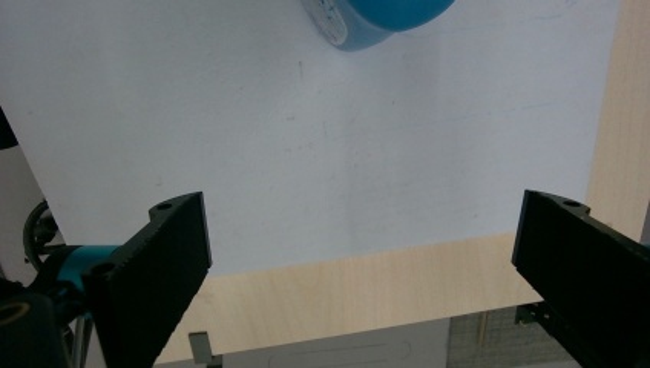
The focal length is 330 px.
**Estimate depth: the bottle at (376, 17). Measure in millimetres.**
about 116 millimetres

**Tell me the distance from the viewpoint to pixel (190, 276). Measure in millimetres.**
about 89 millimetres

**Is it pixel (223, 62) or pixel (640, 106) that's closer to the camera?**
pixel (223, 62)

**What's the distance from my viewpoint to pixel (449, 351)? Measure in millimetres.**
about 1325 millimetres

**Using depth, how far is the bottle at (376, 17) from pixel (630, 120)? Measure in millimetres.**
about 338 millimetres

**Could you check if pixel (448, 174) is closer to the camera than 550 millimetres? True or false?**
true

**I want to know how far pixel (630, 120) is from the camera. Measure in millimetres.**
about 315 millimetres

